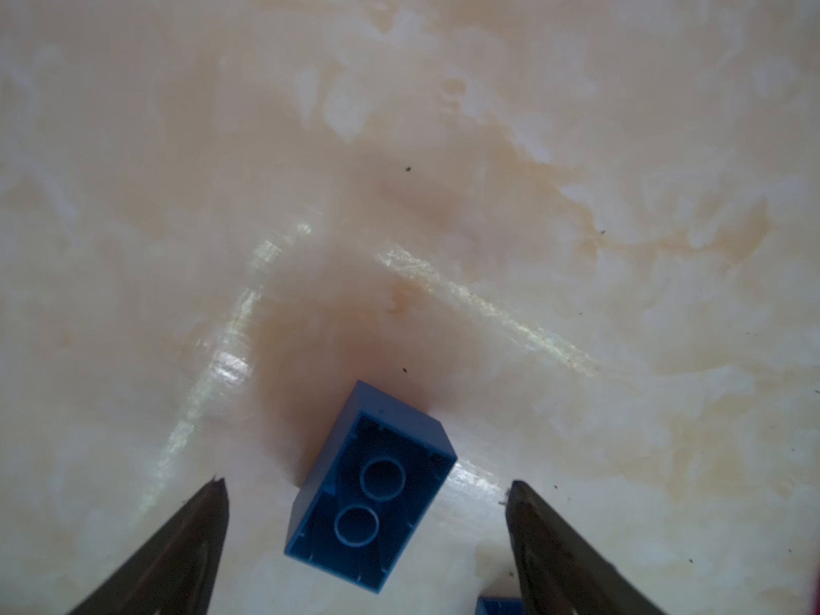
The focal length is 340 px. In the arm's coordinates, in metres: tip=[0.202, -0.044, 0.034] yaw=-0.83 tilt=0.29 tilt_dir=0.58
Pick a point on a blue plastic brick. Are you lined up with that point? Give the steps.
Blue plastic brick: at (385, 459)
Where the gripper would land: (362, 486)
Offset right in the image ≈ 0.007 m
Offset up in the image ≈ 0.007 m
Image right, in the arm's axes = (cos(yaw), sin(yaw)) = (cos(-0.83), sin(-0.83)) = (0.675, -0.738)
Image up, in the arm's axes = (-sin(yaw), cos(yaw)) = (0.738, 0.675)
Move = offset right × image right + offset up × image up = 0.007 × (0.675, -0.738) + 0.007 × (0.738, 0.675) = (0.010, 0.000) m
Goal = tip + move = (0.202, -0.044) + (0.010, 0.000) = (0.212, -0.044) m
Distance to move = √(0.010² + 0.000²) = 0.010 m
Lined up (within 0.02 m)? 0.010 < 0.02, so yes
